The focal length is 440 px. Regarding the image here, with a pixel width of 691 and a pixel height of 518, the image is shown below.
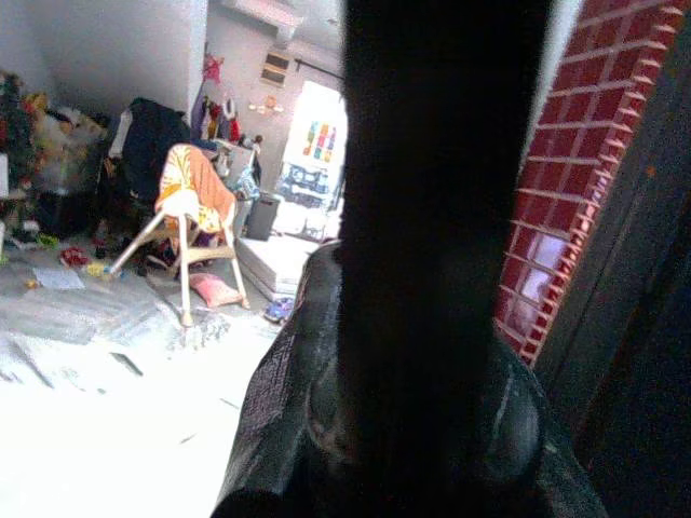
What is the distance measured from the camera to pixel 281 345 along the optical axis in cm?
6.9

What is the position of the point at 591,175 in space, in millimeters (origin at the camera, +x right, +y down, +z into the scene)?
(311, -103, 564)

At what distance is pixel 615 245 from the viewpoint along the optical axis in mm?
549

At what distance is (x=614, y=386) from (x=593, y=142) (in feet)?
1.059

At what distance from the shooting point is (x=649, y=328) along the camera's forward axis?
0.565 meters

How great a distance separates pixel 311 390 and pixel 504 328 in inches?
24.70

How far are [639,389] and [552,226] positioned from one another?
24.6 centimetres

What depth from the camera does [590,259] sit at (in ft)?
1.822

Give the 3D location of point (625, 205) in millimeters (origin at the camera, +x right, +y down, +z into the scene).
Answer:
(342, -62, 543)

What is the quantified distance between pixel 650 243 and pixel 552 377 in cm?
20.8

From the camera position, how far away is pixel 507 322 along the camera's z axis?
0.633m

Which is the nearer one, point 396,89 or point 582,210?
point 396,89

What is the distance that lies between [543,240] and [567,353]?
6.01 inches

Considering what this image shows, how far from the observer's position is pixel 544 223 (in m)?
0.606

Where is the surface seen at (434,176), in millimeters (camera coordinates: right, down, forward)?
(11, -10, 54)

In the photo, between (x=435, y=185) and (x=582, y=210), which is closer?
(x=435, y=185)

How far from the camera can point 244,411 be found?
6.5cm

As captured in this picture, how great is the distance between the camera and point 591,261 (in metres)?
0.555

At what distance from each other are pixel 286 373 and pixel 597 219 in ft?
1.918

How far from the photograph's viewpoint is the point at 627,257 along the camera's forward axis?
55.0 cm
